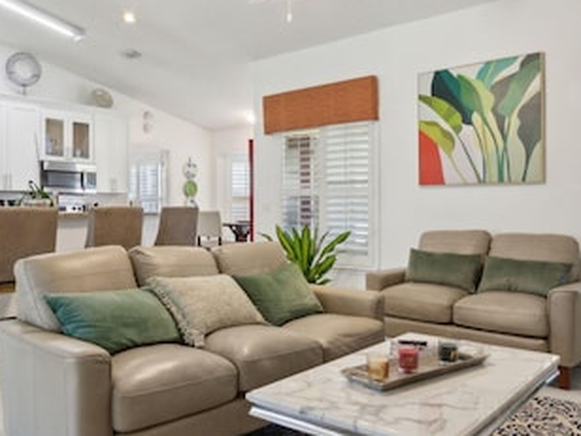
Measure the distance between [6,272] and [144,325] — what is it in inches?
56.8

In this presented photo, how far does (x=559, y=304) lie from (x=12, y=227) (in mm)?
3223

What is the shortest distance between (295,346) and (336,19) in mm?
3247

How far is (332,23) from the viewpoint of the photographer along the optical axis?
4.86 meters

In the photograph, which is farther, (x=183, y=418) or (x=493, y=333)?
(x=493, y=333)

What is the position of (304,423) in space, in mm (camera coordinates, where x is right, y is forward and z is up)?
(37, 1775, -638)

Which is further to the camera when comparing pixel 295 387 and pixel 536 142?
pixel 536 142

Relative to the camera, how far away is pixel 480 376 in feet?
7.10

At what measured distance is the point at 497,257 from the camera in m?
3.98

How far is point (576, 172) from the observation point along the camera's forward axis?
4023mm

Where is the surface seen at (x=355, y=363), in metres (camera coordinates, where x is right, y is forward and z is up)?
(0.25, 2.25, -0.57)

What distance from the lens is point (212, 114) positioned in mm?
8324

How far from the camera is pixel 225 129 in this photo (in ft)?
30.1

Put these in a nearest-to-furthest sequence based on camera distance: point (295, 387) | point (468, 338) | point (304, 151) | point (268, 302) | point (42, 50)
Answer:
point (295, 387) < point (268, 302) < point (468, 338) < point (304, 151) < point (42, 50)

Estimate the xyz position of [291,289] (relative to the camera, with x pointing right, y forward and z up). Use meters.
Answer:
(-0.01, 3.12, -0.39)

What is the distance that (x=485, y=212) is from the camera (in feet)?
14.5

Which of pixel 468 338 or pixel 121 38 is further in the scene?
pixel 121 38

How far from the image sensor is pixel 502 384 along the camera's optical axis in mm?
2065

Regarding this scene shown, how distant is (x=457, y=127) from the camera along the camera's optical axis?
178 inches

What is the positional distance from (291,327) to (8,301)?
2562 millimetres

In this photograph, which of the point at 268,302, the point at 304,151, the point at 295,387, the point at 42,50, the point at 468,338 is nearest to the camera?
the point at 295,387

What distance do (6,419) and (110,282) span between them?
0.71 metres

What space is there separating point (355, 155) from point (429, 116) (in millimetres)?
787
